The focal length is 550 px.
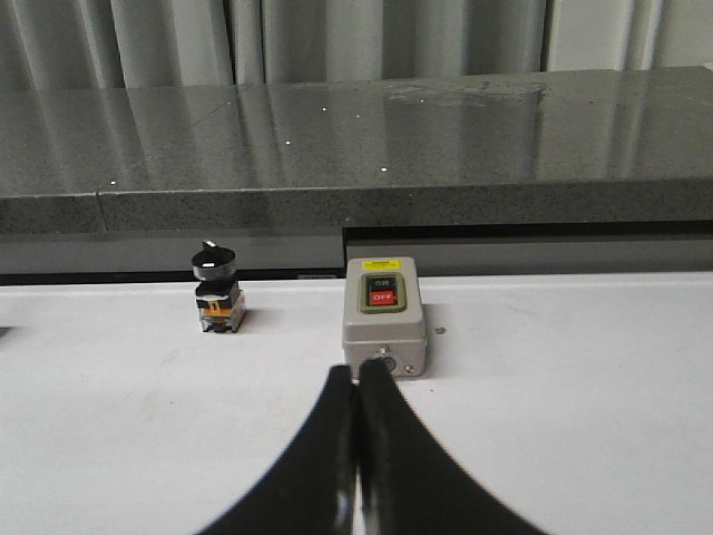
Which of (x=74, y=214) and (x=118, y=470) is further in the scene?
(x=74, y=214)

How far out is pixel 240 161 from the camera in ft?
1.921

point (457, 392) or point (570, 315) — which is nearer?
point (457, 392)

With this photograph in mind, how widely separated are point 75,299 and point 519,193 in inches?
16.73

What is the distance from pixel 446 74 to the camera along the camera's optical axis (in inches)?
42.02

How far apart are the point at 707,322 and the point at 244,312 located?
0.384m

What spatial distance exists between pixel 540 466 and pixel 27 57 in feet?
3.856

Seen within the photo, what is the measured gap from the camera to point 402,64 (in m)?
1.084

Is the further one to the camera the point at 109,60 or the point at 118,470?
the point at 109,60

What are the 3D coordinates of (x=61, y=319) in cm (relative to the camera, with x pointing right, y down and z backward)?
(-26.1, 5.8, -49.5)

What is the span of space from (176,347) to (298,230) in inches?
6.13

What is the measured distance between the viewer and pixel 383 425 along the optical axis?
0.282 ft

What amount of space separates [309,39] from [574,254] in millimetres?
730

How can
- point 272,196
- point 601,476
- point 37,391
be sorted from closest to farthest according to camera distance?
point 601,476 → point 37,391 → point 272,196

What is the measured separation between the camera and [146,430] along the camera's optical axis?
0.365 m

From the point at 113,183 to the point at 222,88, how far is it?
0.532 meters

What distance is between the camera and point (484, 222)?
1.628 ft

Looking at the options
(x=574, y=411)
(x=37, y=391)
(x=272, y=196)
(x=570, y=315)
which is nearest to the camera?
(x=574, y=411)

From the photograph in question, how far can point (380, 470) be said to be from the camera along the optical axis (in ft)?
0.246

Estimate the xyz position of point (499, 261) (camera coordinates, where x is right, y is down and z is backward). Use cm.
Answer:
(14.2, 0.7, -53.2)

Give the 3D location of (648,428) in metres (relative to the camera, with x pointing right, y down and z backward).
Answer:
(0.184, 0.108, -0.345)

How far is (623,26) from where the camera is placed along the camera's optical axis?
976 mm

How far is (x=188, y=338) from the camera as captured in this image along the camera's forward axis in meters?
0.459
